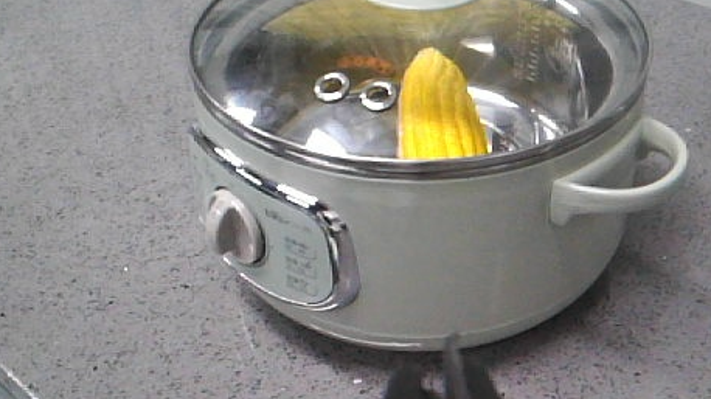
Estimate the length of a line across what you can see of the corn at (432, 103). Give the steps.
Actual size ~ 3.8 cm
Edge pixels: (399, 105), (472, 101)
Size in pixels = sqrt((472 - 399)**2 + (105 - 101)**2) = 73 px
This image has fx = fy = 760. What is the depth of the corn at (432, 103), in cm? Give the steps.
Depth = focal length * actual size / size in pixels = 760 * 3.8 / 73 = 39.6 cm
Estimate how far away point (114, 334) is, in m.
0.43
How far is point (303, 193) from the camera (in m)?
0.34
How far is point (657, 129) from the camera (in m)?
0.36
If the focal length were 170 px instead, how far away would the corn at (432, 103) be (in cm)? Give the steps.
Depth = focal length * actual size / size in pixels = 170 * 3.8 / 73 = 8.8 cm
